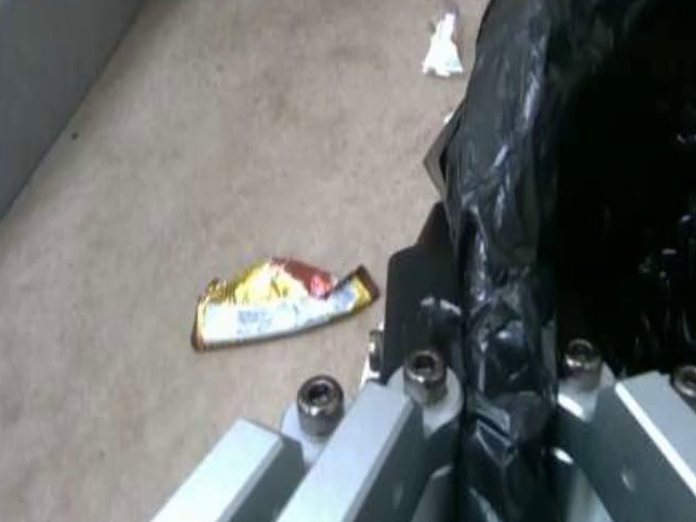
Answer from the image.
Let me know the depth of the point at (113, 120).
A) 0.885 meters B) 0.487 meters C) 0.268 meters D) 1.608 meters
A
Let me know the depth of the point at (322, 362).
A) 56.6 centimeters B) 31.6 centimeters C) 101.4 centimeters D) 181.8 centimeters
A
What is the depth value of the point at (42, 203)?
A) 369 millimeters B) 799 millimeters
B
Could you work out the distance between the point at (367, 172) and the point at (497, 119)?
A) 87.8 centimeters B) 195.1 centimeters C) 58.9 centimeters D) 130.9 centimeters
C
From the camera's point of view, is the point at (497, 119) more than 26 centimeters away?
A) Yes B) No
B
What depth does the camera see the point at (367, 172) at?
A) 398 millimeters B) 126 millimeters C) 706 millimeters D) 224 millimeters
C
